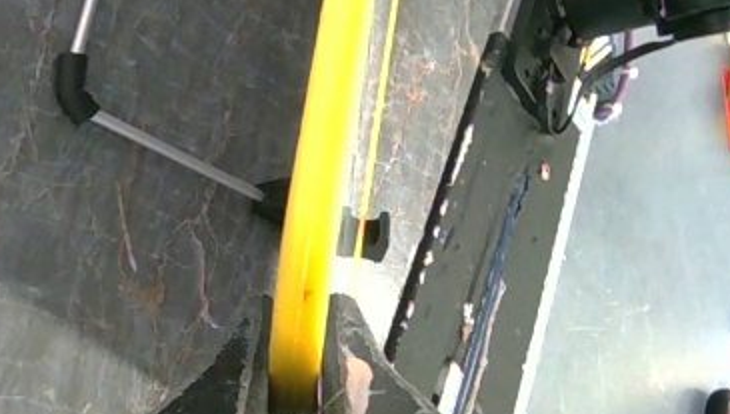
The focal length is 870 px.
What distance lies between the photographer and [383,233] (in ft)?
1.303

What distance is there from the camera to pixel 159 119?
33.9 centimetres

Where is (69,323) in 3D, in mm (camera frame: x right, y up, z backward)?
(-105, -41, -299)

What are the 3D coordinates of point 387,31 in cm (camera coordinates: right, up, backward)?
(1.1, 9.3, -46.0)

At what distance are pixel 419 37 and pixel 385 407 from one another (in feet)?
1.338

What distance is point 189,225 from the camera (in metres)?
0.345

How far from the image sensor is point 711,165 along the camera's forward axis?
0.845 metres

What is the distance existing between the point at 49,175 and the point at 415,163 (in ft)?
0.726

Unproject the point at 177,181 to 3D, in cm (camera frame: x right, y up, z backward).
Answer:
(-7.6, 1.0, -34.2)

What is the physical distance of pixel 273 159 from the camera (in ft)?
1.269

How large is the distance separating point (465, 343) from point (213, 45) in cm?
22.5

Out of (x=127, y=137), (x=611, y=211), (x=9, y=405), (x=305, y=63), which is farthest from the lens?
(x=611, y=211)

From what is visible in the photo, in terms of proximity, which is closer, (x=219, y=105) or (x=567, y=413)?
(x=219, y=105)

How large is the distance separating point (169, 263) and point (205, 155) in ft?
0.161

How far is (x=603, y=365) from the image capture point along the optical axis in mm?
621

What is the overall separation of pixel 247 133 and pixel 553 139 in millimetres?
285

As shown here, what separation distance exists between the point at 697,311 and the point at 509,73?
1.128ft

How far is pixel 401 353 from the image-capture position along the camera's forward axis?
1.462ft

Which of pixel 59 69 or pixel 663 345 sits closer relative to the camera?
pixel 59 69

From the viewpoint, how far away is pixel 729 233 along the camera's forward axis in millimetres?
866

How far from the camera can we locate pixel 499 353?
513 mm

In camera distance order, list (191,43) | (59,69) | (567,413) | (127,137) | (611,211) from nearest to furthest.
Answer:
(59,69)
(127,137)
(191,43)
(567,413)
(611,211)

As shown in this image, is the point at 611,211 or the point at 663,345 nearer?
the point at 611,211
